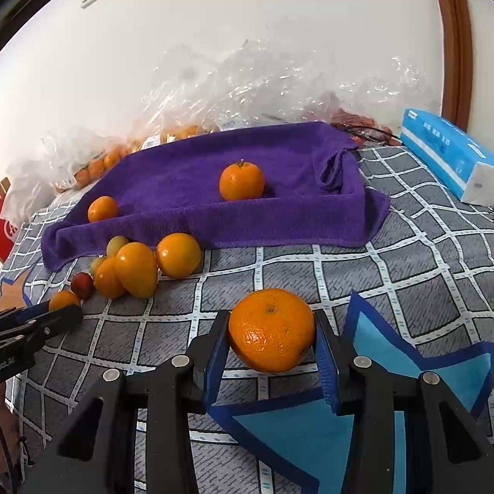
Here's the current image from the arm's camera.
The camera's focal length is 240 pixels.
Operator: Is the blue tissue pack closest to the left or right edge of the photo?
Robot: right
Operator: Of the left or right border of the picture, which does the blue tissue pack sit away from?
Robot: left
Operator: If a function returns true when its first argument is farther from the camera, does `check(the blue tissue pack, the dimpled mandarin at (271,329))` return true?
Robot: yes
